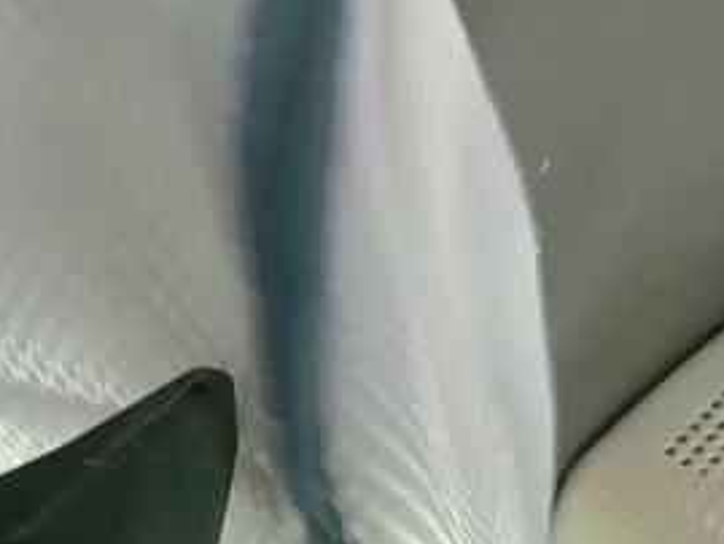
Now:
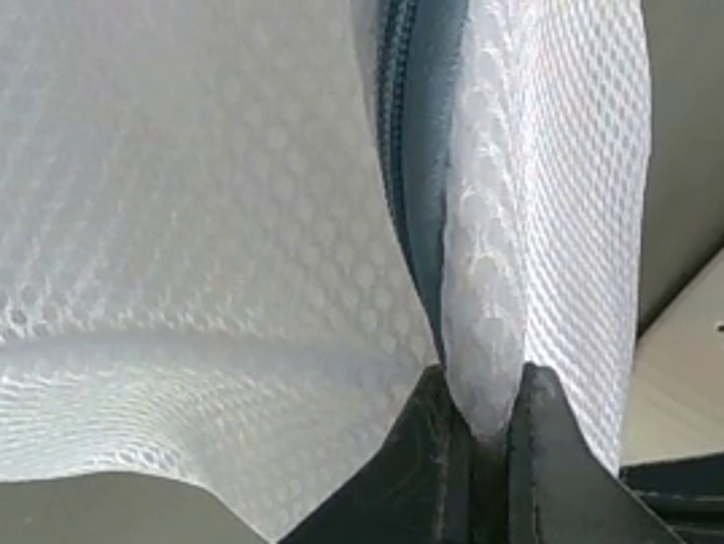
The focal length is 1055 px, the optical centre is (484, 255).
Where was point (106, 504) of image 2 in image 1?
out of view
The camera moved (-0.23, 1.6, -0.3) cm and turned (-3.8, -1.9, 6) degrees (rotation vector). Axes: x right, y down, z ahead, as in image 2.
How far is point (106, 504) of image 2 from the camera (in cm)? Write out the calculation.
Match in image 1: out of view, so can't triangulate
Estimated depth ≈ 31.6 cm
